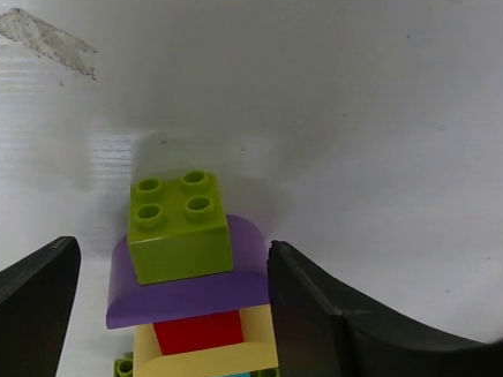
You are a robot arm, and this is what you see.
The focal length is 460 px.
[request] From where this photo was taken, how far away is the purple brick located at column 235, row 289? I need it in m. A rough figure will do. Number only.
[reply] 0.15
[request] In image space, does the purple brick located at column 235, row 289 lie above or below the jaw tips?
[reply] below
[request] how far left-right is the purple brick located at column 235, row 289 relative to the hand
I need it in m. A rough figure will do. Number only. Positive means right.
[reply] 0.02
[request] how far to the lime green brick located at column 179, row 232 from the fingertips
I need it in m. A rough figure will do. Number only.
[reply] 0.01
